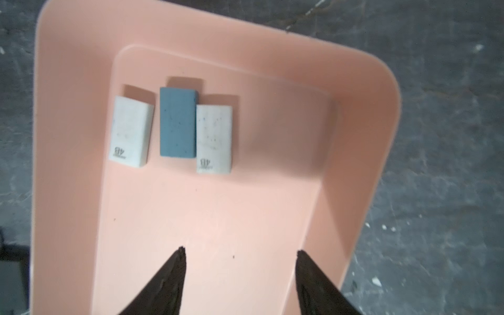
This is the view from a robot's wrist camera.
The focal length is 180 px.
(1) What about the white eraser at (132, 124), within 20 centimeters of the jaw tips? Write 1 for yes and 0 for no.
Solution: 1
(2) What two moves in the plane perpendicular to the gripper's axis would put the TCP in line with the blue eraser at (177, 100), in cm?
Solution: Shift 4.6 centimeters left and 6.7 centimeters up.
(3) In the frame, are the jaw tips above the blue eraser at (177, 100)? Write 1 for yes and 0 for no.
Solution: 0.
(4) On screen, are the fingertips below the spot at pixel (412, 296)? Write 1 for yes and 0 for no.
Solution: 0.
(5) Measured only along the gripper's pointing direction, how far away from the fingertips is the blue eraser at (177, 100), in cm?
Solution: I'd say 6.1 centimeters.
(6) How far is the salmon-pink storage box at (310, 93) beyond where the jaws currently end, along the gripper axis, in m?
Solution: 0.071 meters along the approach axis.
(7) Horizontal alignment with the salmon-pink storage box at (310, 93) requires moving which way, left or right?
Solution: For the salmon-pink storage box at (310, 93), it's right.
